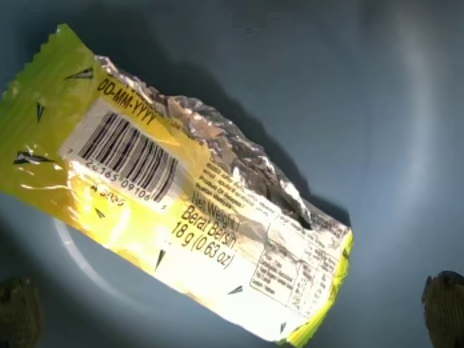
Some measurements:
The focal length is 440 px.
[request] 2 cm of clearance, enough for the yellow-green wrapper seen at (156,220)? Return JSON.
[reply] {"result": false}
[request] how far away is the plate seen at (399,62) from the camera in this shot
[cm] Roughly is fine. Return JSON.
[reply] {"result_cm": 15}
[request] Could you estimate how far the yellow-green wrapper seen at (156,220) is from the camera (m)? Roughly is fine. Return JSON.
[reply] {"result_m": 0.12}
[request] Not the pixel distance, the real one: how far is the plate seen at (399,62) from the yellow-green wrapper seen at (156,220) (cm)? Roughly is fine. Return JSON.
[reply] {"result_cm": 10}
